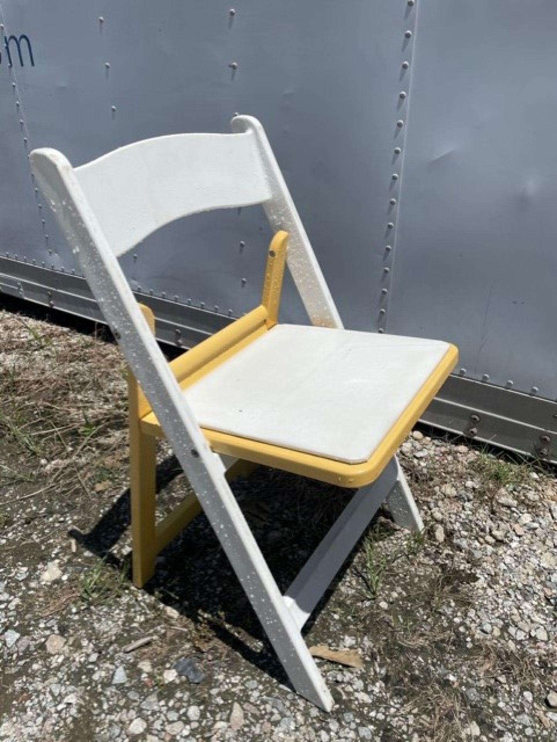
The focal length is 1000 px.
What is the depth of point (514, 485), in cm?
170.1
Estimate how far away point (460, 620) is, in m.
1.439
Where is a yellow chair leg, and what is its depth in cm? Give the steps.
Position in the image: (141, 480)
Edges: (141, 304), (143, 584)
Apparent size = √((143 − 141)² + (584 − 304)²) = 280 px
Real size ≈ 38.7 cm
Distance from the camera = focal length × real size / apparent size = 1000 × 38.7 / 280 = 138.2 cm
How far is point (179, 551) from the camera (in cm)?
155.2
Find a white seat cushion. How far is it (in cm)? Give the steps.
Position in the image: (315, 389)
Edges: (191, 403), (433, 370)
Apparent size = √((433 − 191)² + (403 − 370)²) = 244 px
Real size ≈ 31.7 cm
Distance from the camera = focal length × real size / apparent size = 1000 × 31.7 / 244 = 129.9 cm
